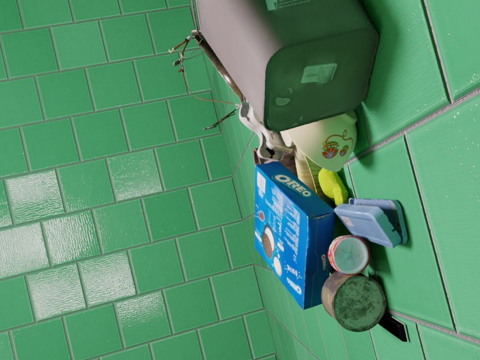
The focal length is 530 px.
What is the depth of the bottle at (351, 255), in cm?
86.6
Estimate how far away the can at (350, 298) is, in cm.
87.7
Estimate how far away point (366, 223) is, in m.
0.772
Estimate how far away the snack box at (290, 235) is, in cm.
101.2
